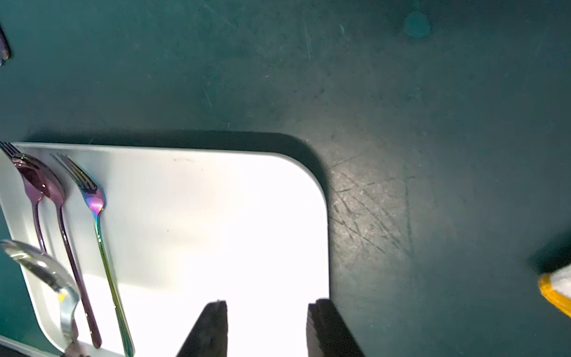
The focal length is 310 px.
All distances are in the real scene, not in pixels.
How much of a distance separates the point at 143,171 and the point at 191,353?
19.2cm

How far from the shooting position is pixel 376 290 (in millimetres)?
227

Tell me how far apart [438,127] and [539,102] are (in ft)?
0.15

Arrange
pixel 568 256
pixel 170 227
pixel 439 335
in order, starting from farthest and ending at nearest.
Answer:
1. pixel 170 227
2. pixel 439 335
3. pixel 568 256

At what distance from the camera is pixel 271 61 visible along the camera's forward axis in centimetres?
19.0

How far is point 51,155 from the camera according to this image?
0.812 feet

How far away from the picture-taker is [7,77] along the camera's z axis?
0.794ft

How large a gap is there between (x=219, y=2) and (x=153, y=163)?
119 mm

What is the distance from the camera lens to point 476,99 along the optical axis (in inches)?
6.84

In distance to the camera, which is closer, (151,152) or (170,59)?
(170,59)

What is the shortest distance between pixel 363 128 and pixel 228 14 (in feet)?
0.34

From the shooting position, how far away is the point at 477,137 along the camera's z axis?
18.0 centimetres

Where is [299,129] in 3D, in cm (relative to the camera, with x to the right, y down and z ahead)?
(0.8, -3.0, 20.1)

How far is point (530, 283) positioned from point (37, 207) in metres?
0.39

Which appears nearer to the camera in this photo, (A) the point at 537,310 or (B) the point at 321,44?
(B) the point at 321,44

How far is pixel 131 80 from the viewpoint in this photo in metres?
0.22

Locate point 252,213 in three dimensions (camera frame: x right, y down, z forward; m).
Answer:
(-0.025, 0.023, 0.227)

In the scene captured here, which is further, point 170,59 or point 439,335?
point 439,335

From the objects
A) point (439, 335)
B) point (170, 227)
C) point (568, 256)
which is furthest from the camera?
point (170, 227)

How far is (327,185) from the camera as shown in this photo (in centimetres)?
20.9

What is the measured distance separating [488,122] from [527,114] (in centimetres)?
1.7

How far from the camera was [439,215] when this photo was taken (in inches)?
7.87

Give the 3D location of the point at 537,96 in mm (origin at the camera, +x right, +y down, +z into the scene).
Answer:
(126, -40, 168)
